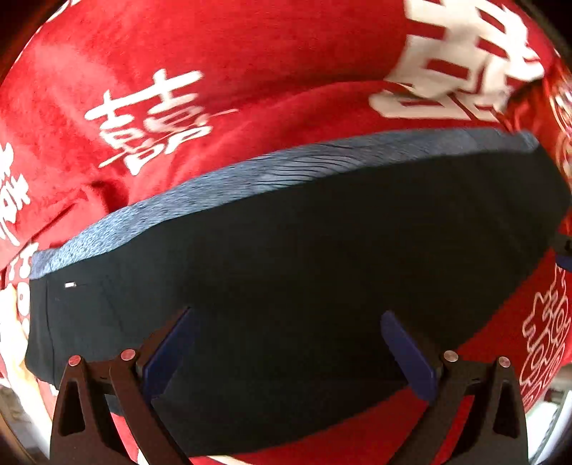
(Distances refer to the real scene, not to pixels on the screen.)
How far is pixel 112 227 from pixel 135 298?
0.085 meters

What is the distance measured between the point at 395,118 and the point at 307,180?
0.469ft

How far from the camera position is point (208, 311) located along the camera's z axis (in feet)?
0.439

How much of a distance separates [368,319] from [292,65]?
0.777 feet

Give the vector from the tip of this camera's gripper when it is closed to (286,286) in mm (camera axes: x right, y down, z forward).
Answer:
(-1, -8, 8)

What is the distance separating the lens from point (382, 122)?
0.193 metres

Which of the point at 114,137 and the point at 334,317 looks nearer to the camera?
the point at 334,317

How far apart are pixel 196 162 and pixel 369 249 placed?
0.181 meters

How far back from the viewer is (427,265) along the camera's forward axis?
13.7cm

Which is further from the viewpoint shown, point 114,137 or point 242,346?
point 114,137

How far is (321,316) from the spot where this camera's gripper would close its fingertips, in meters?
0.024

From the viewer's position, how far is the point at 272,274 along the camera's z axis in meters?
0.141

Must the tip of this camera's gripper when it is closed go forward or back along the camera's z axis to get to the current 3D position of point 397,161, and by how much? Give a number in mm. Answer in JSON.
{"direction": "forward", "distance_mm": 30}

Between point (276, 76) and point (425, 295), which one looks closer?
point (425, 295)

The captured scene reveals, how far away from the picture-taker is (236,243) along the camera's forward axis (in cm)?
14.7

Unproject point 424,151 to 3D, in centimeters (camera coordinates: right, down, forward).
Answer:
(12.4, -8.4, 16.1)

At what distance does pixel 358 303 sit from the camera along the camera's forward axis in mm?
133

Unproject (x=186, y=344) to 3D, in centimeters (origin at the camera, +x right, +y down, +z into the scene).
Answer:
(-5.0, 5.0, 9.3)

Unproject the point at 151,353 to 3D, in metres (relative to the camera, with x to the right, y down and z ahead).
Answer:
(-0.053, 0.042, 0.066)

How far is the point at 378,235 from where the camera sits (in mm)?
146

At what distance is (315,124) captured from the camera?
193 mm

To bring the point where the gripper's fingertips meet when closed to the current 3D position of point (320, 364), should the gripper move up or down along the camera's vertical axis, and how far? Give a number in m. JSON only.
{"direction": "down", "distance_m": 0.039}

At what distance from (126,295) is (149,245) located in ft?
0.164

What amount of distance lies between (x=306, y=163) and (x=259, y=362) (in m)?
0.144

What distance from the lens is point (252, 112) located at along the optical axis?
20.3 cm
